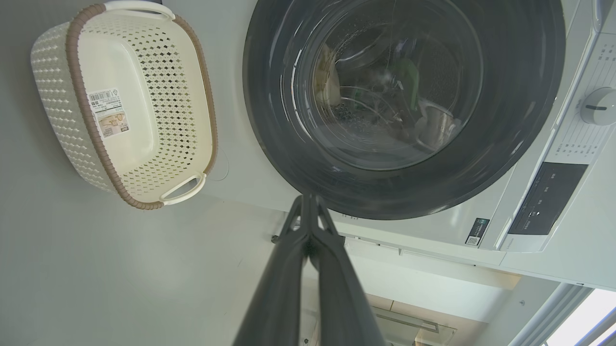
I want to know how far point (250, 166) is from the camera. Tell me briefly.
That's 518 millimetres.
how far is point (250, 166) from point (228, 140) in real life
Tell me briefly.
About 71 millimetres.
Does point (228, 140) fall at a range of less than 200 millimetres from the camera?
Nope
